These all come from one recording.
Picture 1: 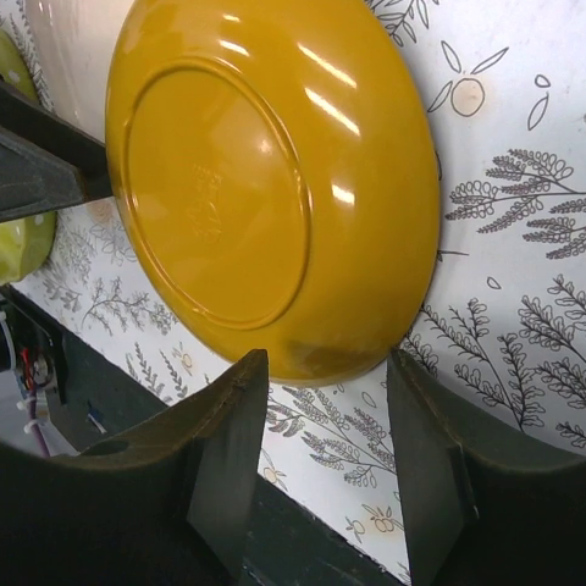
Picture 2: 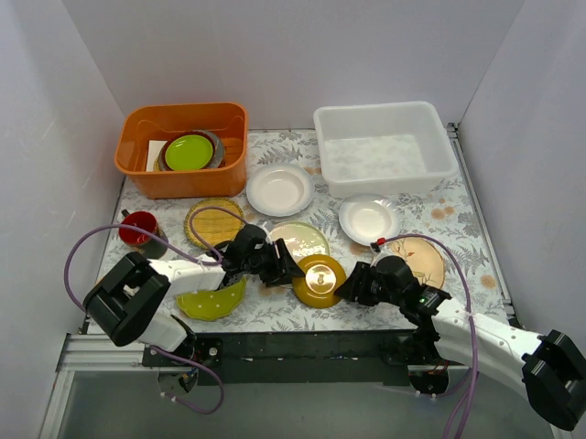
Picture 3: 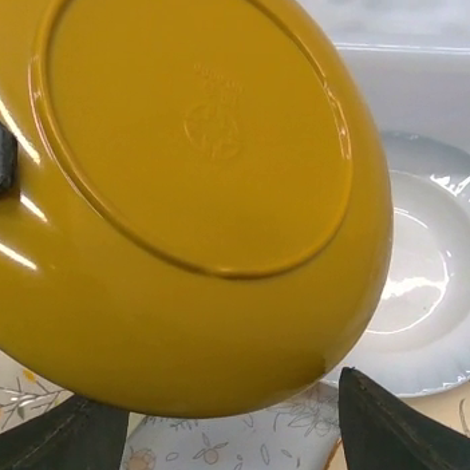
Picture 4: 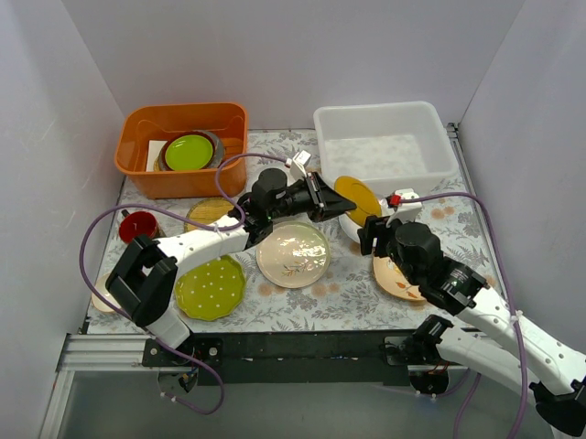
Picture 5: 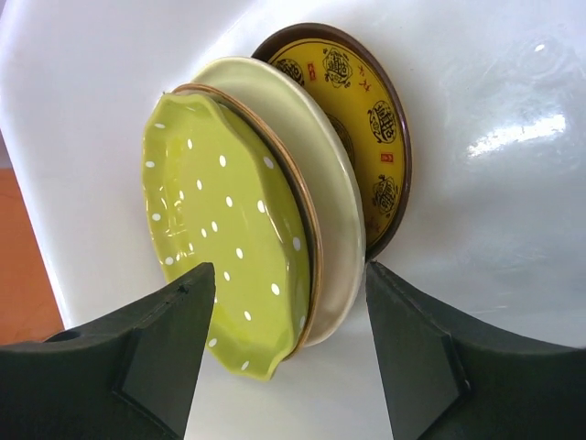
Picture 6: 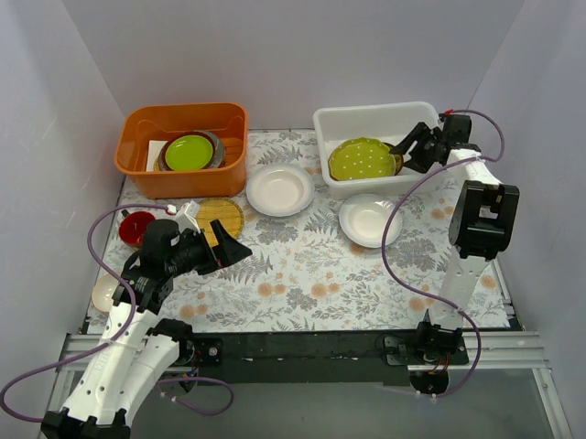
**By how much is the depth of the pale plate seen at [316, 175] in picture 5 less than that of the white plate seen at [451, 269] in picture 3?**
148 millimeters

